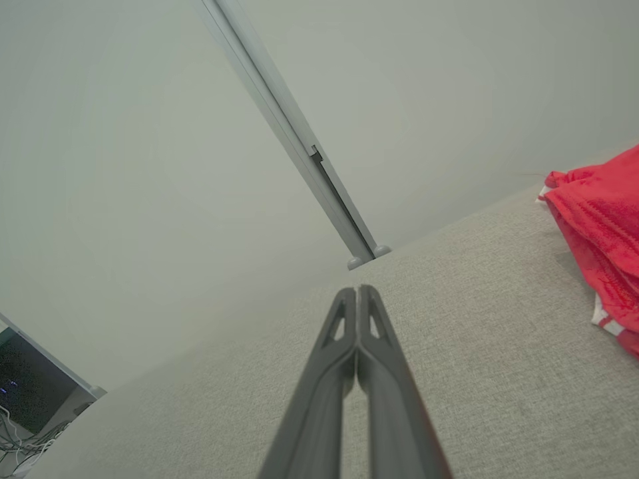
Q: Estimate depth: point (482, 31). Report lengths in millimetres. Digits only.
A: 552
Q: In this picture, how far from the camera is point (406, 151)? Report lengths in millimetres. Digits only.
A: 649
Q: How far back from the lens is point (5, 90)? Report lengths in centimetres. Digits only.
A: 72.1
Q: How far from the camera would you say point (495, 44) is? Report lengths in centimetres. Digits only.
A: 55.5
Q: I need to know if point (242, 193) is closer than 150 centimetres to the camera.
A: yep
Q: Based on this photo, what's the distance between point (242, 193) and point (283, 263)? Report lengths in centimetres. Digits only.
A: 18.1
